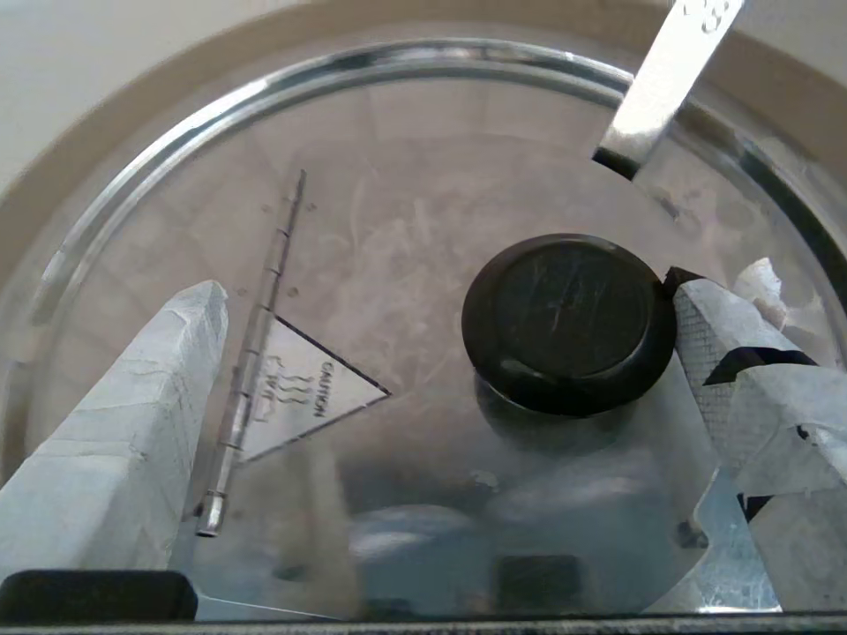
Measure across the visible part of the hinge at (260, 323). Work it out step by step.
Actual span ≈ 10.7 cm
Opposite edges: (206, 535), (296, 183)
Apparent span = sqrt((296 - 206)^2 + (535 - 183)^2) = 363 px
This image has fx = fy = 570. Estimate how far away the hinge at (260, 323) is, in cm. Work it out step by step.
Distance from the camera = focal length * actual span / apparent span = 570 * 10.7 / 363 = 16.8 cm
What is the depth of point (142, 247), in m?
0.177
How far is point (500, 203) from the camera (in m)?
0.173
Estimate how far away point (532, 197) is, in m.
0.174
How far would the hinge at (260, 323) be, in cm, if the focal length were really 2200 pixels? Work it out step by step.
Distance from the camera = focal length * actual span / apparent span = 2200 * 10.7 / 363 = 64.8 cm
